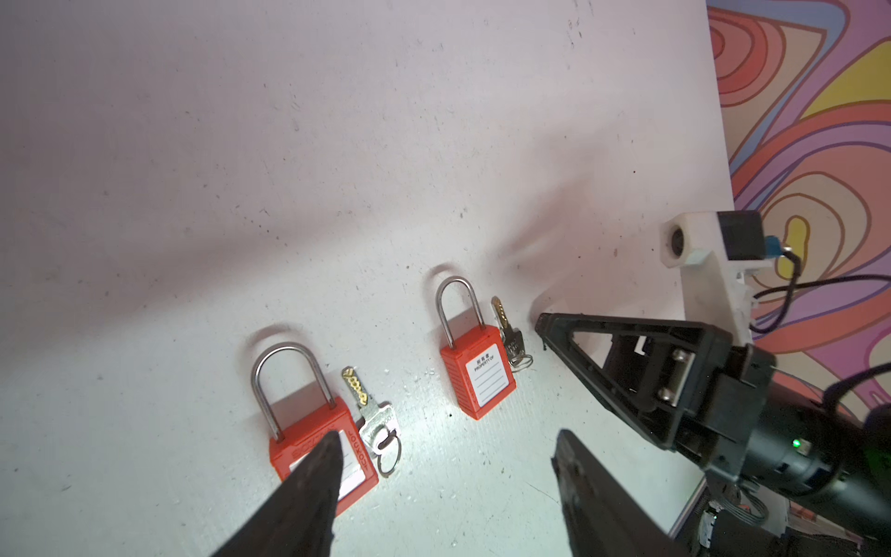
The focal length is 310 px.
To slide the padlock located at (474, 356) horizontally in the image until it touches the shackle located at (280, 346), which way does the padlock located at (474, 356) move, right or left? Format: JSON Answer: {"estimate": "left"}
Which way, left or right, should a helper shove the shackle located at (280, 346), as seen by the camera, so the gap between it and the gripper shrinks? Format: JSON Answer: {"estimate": "right"}
